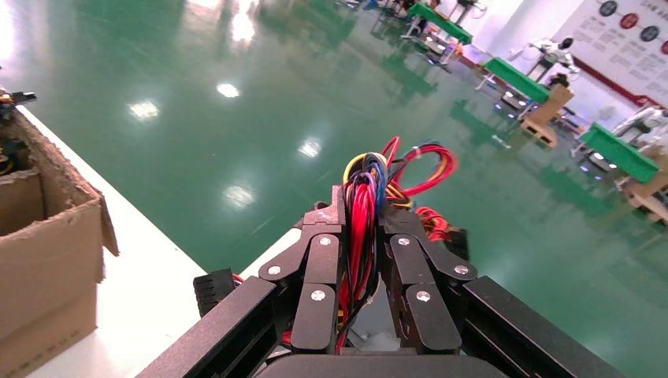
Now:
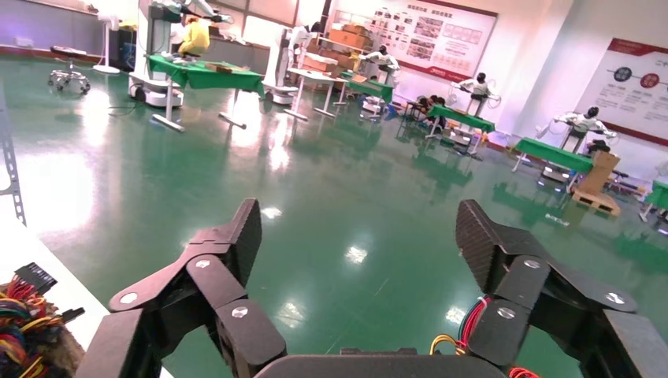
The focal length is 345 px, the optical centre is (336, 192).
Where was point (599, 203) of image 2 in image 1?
[541, 134]
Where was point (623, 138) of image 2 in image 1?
[583, 76]
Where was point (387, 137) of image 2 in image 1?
[361, 29]
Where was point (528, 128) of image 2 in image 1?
[503, 48]
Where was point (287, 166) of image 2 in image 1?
[250, 38]
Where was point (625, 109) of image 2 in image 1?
[597, 47]
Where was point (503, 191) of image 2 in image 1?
[462, 108]
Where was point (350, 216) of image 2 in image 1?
[309, 102]
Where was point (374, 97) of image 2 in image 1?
out of view
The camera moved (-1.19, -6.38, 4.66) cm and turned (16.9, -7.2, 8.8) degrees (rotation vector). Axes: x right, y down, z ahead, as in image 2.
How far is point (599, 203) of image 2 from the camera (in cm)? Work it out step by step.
Same point in image 1: (541, 134)
Lens distortion: small
With the camera's turn undone = (541, 134) rotated by (-16.9, 7.2, -8.8) degrees = (595, 199)
Shift in x = 595 - 599 = -4 px, too small to triangulate
Estimated depth ≈ 443.1 cm
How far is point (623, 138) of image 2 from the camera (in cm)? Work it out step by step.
Same point in image 1: (583, 76)
Lens distortion: small
With the camera's turn undone = (583, 76) rotated by (-16.9, 7.2, -8.8) degrees = (619, 136)
Shift in x = 619 - 623 = -4 px, too small to triangulate
Estimated depth ≈ 556.5 cm
